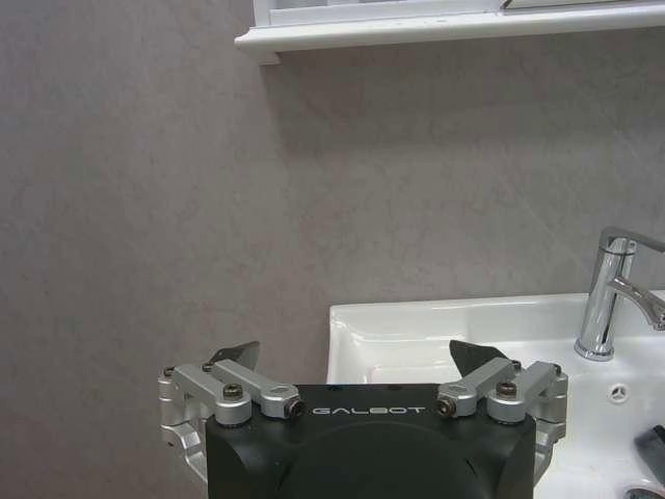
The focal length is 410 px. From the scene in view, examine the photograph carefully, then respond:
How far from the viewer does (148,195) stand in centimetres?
62.1

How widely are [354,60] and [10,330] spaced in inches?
28.45

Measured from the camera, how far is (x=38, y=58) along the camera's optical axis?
567mm

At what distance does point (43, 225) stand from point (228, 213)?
0.982ft

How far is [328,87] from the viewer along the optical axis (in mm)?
567

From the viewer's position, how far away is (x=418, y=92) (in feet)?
1.853

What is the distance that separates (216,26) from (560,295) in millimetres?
647

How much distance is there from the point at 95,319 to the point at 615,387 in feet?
2.648

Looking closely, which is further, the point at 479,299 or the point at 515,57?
the point at 479,299

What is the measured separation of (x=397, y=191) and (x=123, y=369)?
1.851 feet

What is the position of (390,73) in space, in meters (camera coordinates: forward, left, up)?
(0.559, -0.077, 0.249)

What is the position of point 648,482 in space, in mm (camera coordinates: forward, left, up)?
(529, -410, -298)

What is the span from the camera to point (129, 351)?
0.706 metres

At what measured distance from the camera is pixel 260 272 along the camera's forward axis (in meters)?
0.654

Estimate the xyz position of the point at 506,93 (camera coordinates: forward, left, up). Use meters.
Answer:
(0.563, -0.239, 0.224)

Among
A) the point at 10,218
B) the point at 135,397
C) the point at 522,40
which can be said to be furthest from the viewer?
the point at 135,397

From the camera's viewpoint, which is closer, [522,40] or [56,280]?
[522,40]

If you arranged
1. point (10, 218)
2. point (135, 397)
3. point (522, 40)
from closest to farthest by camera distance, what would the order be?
point (522, 40)
point (10, 218)
point (135, 397)

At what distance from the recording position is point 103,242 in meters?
0.646

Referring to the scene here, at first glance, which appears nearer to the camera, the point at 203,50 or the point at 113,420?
the point at 203,50

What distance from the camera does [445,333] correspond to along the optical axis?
628 mm

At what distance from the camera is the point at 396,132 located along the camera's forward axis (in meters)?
0.583

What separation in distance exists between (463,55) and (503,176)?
6.98 inches
